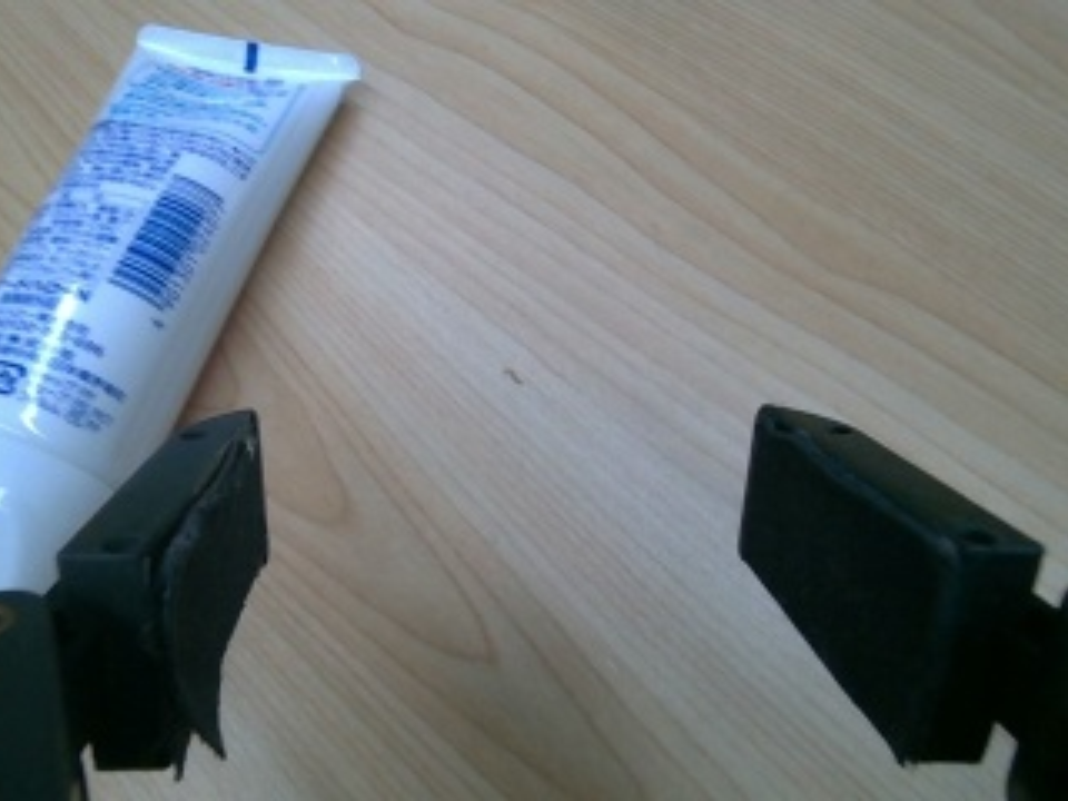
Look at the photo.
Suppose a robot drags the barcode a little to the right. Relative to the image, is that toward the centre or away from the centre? Toward the centre.
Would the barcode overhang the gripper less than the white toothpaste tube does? Yes.
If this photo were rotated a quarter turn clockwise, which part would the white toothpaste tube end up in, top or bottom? Top.
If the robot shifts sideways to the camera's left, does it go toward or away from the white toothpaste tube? Toward.
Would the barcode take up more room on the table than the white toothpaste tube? No.
